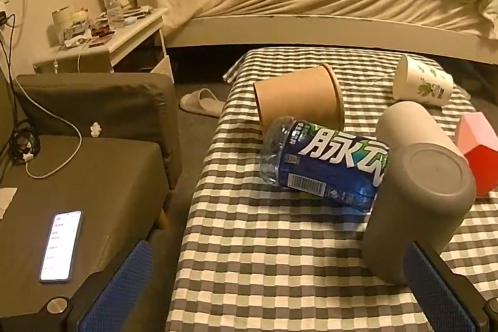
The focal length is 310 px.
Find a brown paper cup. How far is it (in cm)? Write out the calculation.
Pixel: (309, 95)
Edges: (258, 111), (341, 95)
Apparent size = √((341 − 258)² + (111 − 95)²) = 85 px
True size ≈ 9.0 cm
Distance from the camera = focal length × true size / apparent size = 310 × 9.0 / 85 = 32.8 cm
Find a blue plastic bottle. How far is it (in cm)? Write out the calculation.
Pixel: (303, 156)
Edges: (312, 194), (331, 129)
Apparent size = √((331 − 312)² + (194 − 129)²) = 68 px
True size ≈ 6.0 cm
Distance from the camera = focal length × true size / apparent size = 310 × 6.0 / 68 = 27.4 cm
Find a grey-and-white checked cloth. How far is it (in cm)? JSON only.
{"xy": [281, 328], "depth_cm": 20.2}
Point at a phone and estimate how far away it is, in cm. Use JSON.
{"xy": [57, 261], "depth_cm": 43.3}
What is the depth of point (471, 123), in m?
0.311
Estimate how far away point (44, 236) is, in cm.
47.9
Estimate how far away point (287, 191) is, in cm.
30.8
